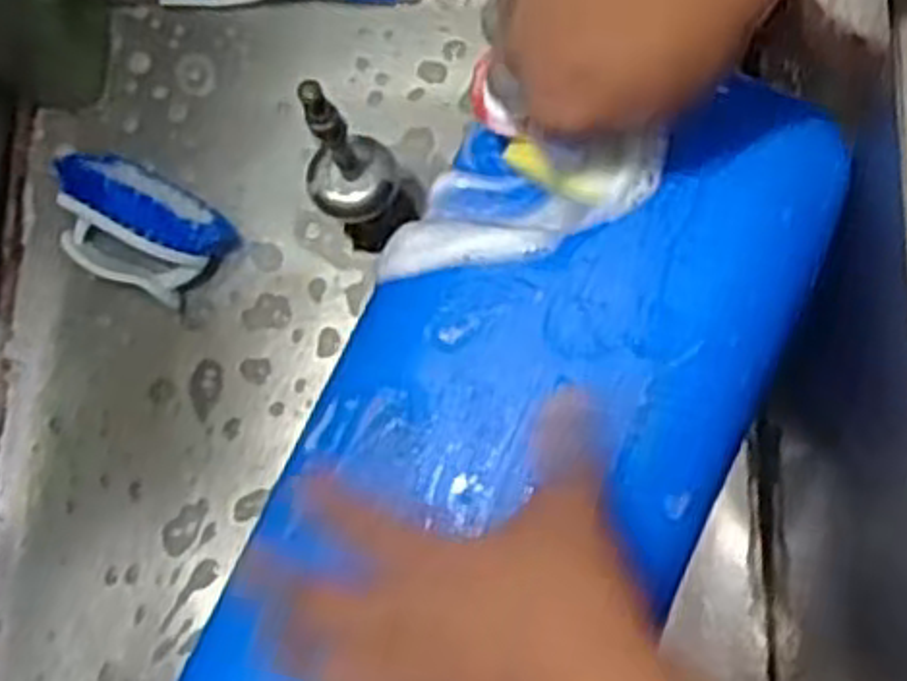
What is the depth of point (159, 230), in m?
0.79
